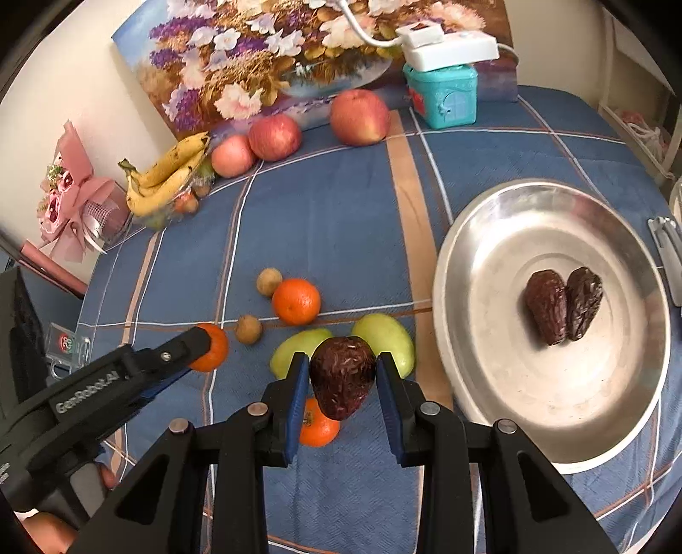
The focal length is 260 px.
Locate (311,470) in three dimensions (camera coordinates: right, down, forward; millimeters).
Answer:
(-22, 137, 166)

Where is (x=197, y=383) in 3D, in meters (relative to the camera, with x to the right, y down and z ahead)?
(-0.147, 0.094, 0.230)

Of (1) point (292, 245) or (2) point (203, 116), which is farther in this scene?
(2) point (203, 116)

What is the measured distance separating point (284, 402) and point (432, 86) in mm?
324

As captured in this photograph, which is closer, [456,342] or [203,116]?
[456,342]

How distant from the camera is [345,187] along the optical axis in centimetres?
26.1

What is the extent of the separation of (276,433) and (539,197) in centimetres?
25.1

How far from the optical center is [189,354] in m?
0.12

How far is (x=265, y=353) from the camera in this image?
0.22 m

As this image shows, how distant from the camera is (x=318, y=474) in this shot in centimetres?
16.3

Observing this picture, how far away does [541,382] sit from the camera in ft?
0.45

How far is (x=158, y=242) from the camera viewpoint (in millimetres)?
372

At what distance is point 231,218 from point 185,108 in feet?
0.81

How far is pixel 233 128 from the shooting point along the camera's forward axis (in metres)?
0.35

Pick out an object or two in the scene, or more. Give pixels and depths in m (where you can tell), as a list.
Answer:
- teal box [443, 96]: 0.222 m
- steel plate [469, 238]: 0.177 m
- dark wrinkled date [341, 375]: 0.114 m
- flower painting [264, 56]
- pink bouquet [72, 196]

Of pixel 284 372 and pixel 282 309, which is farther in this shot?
pixel 282 309

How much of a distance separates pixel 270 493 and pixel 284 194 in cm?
31.0

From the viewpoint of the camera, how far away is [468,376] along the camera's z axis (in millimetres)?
143
